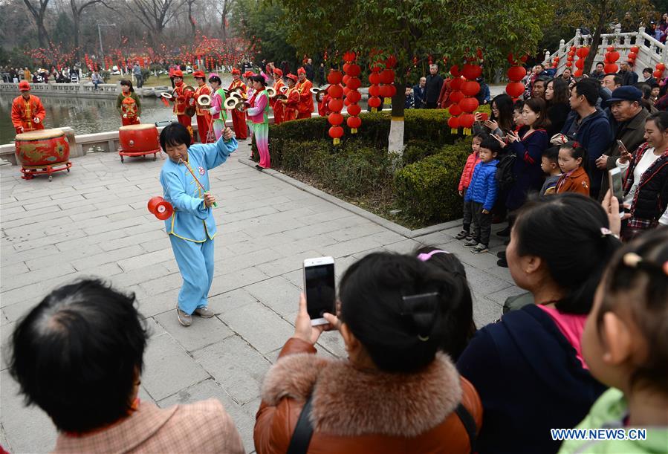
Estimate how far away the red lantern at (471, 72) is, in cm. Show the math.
Opposite edges: (462, 71), (481, 71)
Actual span ~ 27.9 cm
Span in pixels = 481 - 462 = 19 px
Focal length ~ 490 px
Depth = focal length * actual span / span in pixels = 490 * 27.9 / 19 = 719.5 cm
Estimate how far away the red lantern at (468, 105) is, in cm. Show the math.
Opposite edges: (459, 105), (478, 105)
Actual span ~ 28.5 cm
Span in pixels = 478 - 459 = 19 px
Depth = focal length * actual span / span in pixels = 490 * 28.5 / 19 = 735.0 cm
